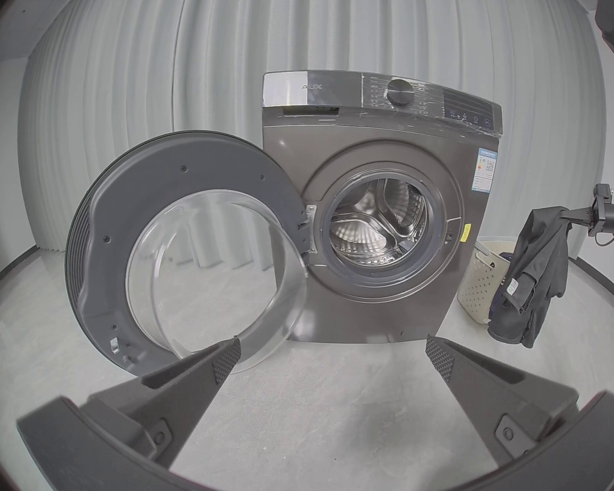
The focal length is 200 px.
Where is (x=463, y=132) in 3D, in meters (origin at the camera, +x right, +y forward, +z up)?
(0.361, 0.333, 0.268)

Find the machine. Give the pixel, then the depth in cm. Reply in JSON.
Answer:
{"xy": [378, 220], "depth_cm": 76.9}

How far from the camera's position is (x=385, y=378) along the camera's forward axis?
0.564 meters

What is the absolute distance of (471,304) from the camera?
73.1 centimetres

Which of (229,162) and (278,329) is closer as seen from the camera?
(229,162)

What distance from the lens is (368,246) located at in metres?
0.815

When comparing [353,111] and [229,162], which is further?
[353,111]

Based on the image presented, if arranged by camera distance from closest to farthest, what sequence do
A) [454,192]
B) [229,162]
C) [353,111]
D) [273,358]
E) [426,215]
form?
1. [229,162]
2. [353,111]
3. [454,192]
4. [426,215]
5. [273,358]

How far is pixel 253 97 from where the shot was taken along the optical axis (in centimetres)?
78.1

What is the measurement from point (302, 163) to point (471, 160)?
0.419 meters

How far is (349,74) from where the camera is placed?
326mm

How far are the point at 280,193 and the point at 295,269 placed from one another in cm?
14.6

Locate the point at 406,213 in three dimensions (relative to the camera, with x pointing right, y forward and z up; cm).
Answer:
(41.6, 75.2, 13.3)

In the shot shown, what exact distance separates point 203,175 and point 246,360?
317 mm

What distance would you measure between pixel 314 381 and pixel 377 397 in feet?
0.707

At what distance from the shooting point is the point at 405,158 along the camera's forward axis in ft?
1.306

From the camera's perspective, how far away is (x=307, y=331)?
0.682m

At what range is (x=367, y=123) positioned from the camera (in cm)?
36.5
